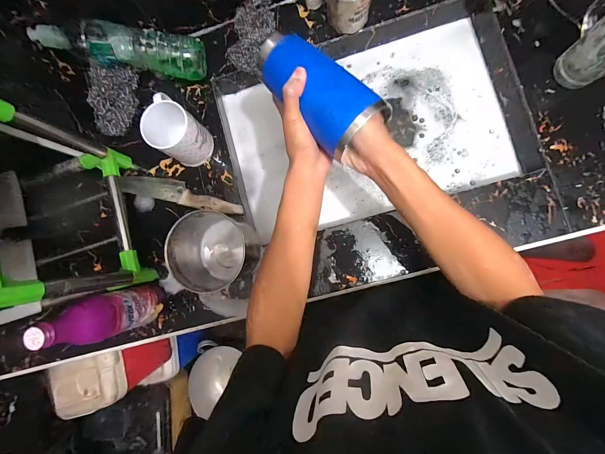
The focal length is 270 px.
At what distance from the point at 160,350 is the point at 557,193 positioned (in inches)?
46.58

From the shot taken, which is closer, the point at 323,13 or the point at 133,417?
the point at 323,13

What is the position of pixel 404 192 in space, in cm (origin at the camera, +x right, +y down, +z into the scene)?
(12.3, -4.2, 33.0)

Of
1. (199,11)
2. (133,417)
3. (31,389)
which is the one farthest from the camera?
(133,417)

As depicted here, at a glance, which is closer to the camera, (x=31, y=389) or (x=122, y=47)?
(x=122, y=47)

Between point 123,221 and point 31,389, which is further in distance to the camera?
point 31,389

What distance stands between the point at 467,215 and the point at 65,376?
1118 mm

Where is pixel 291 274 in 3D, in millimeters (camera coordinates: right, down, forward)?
(-14, 60, 348)

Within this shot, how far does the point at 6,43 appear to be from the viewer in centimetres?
42.3

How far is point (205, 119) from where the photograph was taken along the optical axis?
541 mm

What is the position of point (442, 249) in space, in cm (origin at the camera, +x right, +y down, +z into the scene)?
(17.0, 2.7, 33.3)

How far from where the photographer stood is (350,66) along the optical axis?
1.900ft

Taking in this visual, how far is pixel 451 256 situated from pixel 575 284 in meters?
0.699

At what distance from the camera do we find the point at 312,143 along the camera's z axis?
346 mm

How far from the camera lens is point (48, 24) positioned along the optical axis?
449 mm

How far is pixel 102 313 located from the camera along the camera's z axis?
15.65 inches

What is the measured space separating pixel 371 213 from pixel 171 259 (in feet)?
1.233

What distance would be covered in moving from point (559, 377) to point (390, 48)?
0.603 metres

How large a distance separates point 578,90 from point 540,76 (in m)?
0.063

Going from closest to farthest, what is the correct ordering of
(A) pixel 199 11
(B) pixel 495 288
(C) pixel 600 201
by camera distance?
1. (B) pixel 495 288
2. (C) pixel 600 201
3. (A) pixel 199 11

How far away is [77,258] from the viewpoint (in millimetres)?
558

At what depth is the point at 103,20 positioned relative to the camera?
18.39 inches

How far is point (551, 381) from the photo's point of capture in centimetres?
21.5
